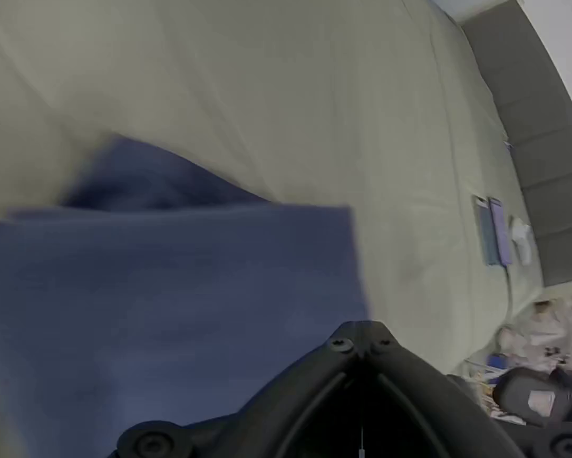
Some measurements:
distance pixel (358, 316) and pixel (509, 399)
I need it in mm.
143

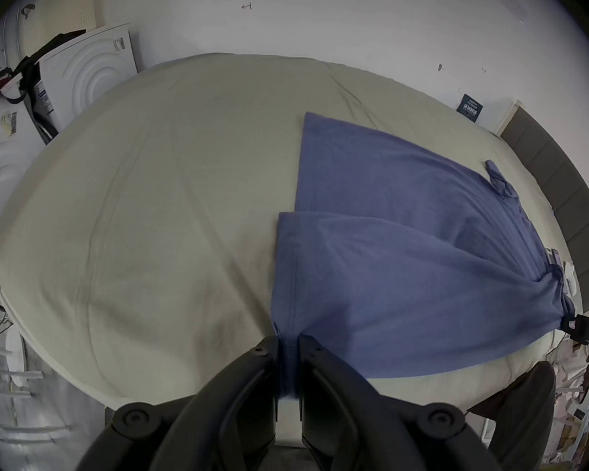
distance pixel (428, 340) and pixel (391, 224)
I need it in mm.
120

